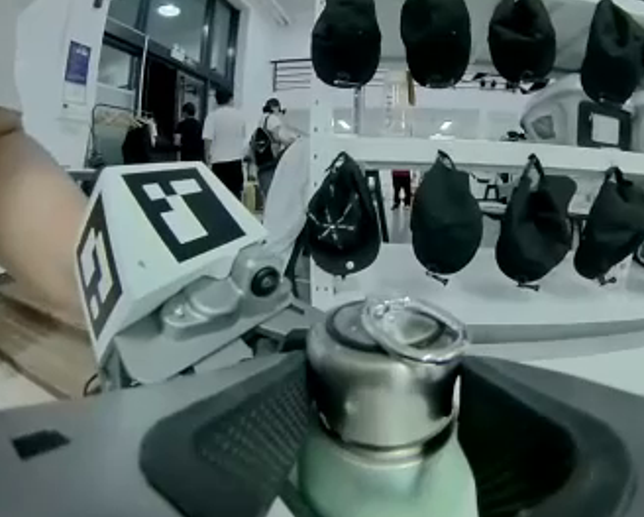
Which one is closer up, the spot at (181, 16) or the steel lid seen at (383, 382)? steel lid seen at (383, 382)
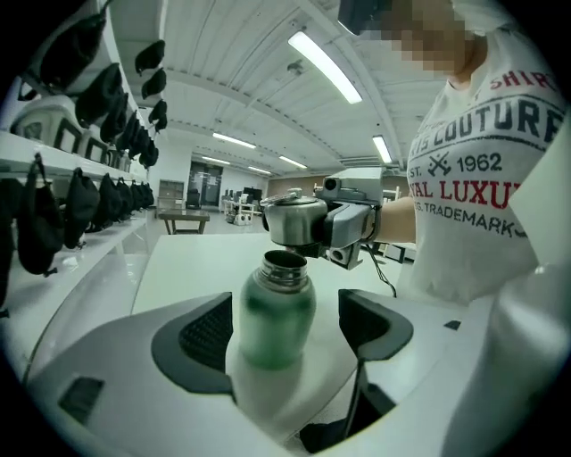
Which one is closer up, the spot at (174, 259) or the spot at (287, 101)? spot at (174, 259)
